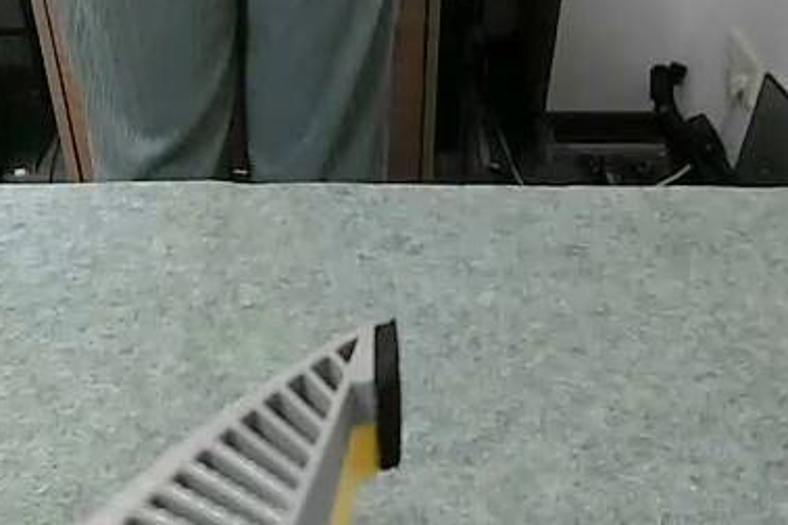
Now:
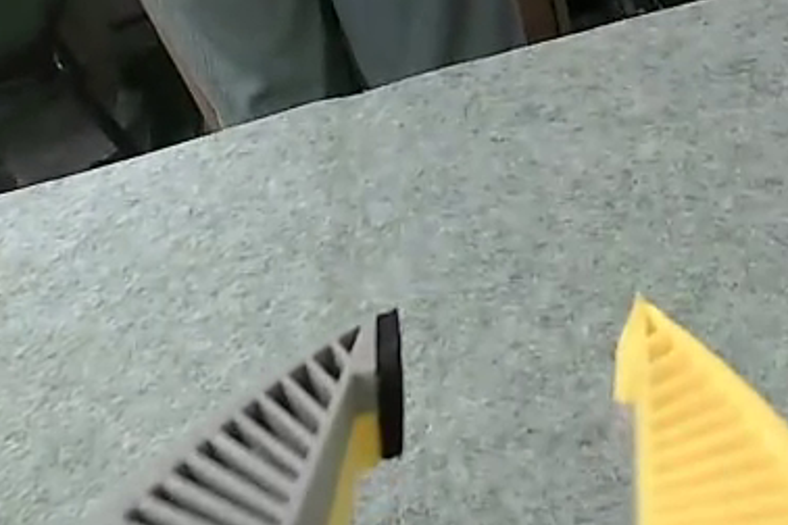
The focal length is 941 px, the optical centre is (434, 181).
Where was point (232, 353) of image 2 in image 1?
[87, 386]
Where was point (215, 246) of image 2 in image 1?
[90, 286]
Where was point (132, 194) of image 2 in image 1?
[18, 218]
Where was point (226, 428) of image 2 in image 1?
on the gripper
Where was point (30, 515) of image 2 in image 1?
out of view
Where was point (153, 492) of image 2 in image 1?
on the gripper
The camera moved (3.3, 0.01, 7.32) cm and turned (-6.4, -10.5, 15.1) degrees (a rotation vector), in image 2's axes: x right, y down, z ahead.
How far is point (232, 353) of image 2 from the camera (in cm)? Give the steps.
Match in image 1: (87, 386)
Lens distortion: small
Corrected for the turn = (87, 386) rotated by (6.4, 10.5, -15.1) degrees = (323, 328)
Shift in x = 323 - 232 = 91 px
Pixels from centre = 323 - 434 = -111 px
Depth = (focal length × move right - pixels from centre × move ahead) / shift = (941 × 3.3 - (-111) × 7.32) / 91 = (3105.3 - (-812.52)) / 91 = 3917.82 / 91 = 43.1 cm
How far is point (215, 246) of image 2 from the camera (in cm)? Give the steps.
Match in image 1: (90, 286)
Lens distortion: small
Corrected for the turn = (90, 286) rotated by (6.4, 10.5, -15.1) degrees = (299, 238)
Shift in x = 299 - 215 = 84 px
Pixels from centre = 299 - 434 = -135 px
Depth = (focal length × move right - pixels from centre × move ahead) / shift = (941 × 3.3 - (-135) × 7.32) / 84 = (3105.3 - (-988.2)) / 84 = 4093.5 / 84 = 48.7 cm
